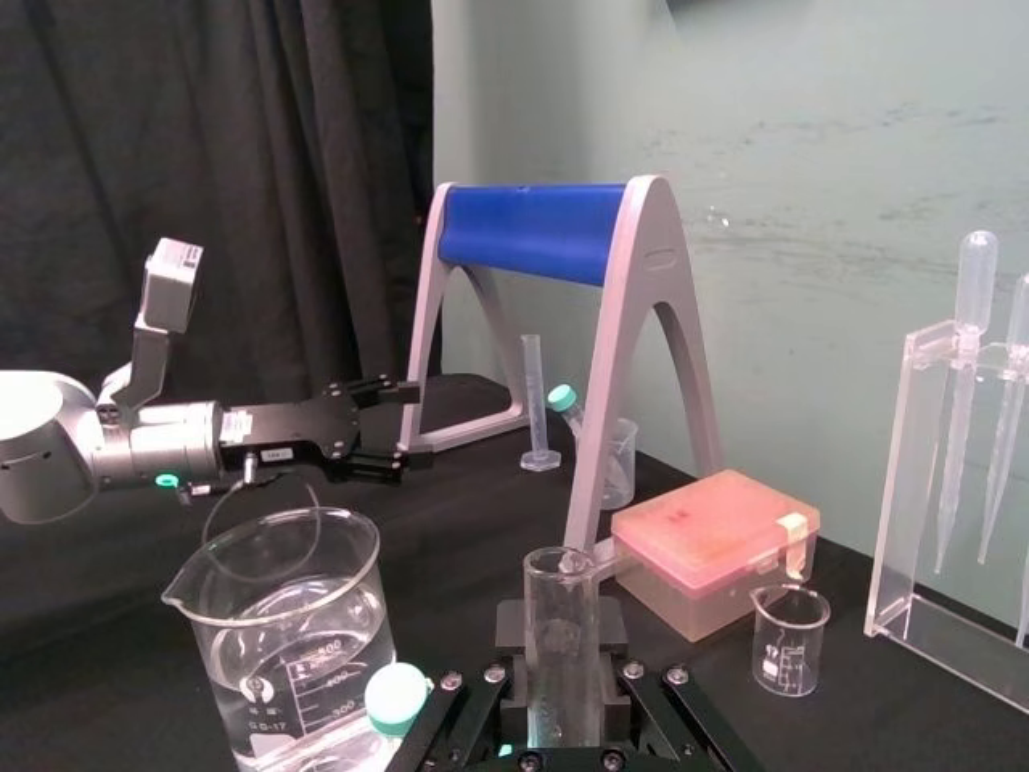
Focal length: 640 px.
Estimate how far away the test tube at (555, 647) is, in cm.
14.7
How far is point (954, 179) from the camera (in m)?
0.583
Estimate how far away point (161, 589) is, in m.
0.487
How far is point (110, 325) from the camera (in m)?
1.131
